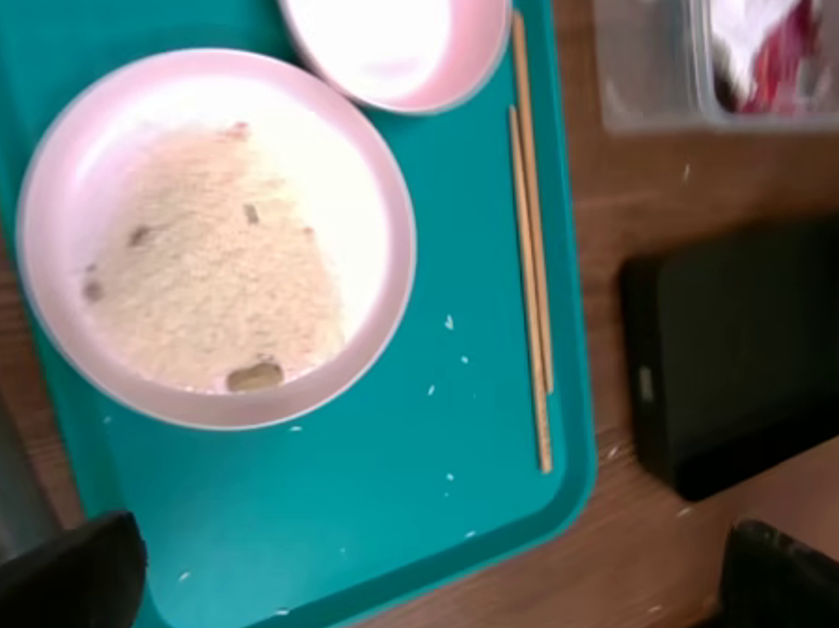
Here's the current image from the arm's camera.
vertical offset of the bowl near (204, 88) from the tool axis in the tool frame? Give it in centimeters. up by 4.9 cm
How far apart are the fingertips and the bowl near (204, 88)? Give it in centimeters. 27.2 cm
